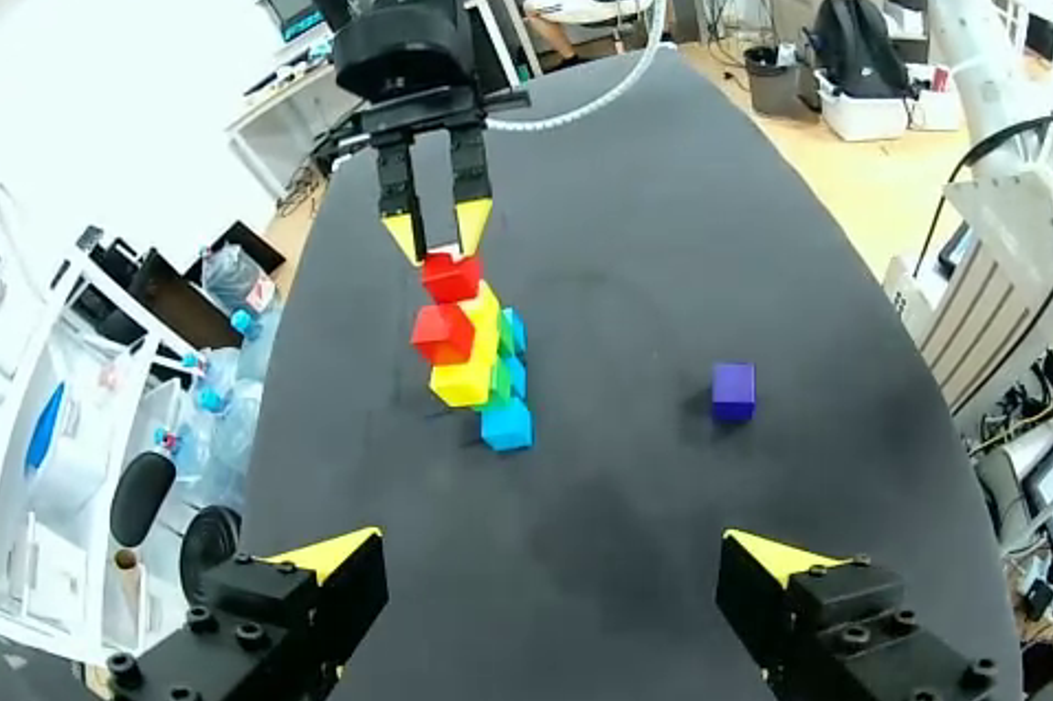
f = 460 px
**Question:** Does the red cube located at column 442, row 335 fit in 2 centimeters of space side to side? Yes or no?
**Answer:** No.

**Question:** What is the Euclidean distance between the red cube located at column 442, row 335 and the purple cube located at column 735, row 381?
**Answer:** 20.2 centimeters.

